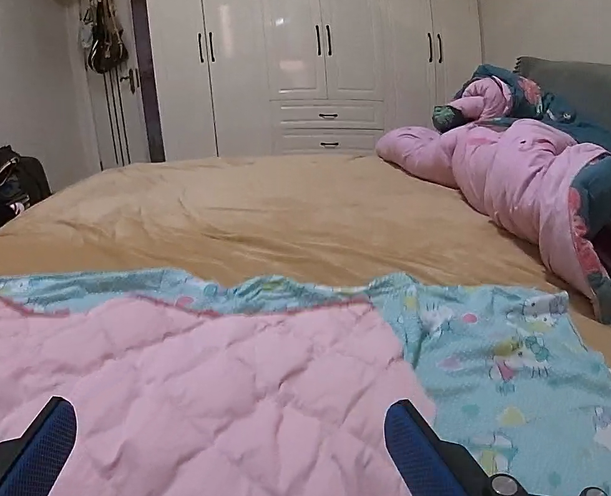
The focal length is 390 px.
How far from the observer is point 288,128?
2.60 meters

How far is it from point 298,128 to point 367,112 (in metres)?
0.51

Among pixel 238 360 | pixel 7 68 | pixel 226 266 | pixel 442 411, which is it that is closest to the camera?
pixel 238 360

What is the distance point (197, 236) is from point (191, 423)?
2.015ft

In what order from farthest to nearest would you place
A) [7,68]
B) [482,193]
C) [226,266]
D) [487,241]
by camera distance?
[7,68] > [482,193] > [487,241] > [226,266]

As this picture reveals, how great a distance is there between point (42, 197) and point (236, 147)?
1.36 meters

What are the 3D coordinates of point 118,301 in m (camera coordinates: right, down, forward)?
(-0.207, 0.057, 0.389)

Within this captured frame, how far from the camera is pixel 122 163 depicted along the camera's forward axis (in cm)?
301.7

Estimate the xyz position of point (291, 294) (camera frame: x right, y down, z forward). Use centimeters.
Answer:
(-2.0, 7.0, 57.6)

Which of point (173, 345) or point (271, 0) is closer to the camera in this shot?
point (173, 345)

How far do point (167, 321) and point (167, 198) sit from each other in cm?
85.7

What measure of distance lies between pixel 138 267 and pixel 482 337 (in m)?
0.60

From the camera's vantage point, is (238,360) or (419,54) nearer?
(238,360)

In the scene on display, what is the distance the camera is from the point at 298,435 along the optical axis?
0.802 ft

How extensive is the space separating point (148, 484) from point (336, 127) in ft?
8.66

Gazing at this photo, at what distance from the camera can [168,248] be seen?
0.76 metres

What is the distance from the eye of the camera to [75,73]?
2777 millimetres

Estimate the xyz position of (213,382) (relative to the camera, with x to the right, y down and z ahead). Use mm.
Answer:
(-71, 107, 285)

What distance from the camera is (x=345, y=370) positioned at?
1.003 ft

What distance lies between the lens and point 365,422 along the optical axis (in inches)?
9.83

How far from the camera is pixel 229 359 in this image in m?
0.32

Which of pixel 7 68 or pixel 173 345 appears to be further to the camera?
pixel 7 68

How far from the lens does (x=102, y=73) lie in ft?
8.59
